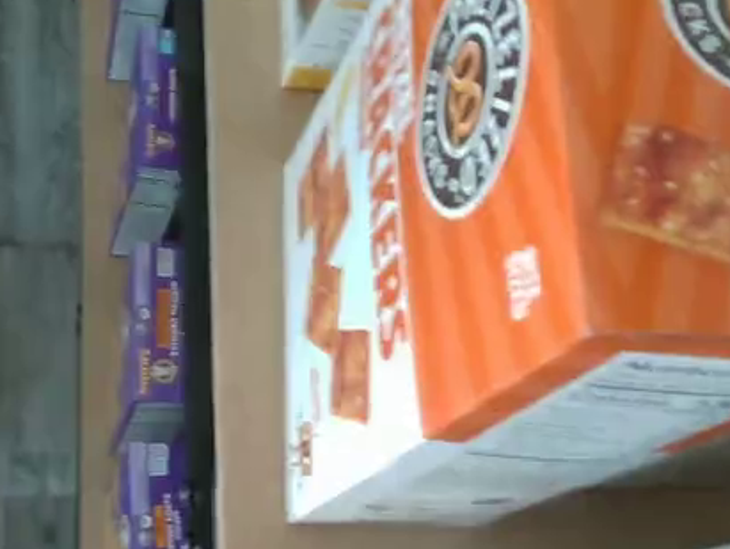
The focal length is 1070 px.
the point at (96,313) camera depth: 105.1 centimetres
camera-to-point at (27,22) distance: 122.8 centimetres
the point at (517,27) depth from viewpoint: 22.3 centimetres
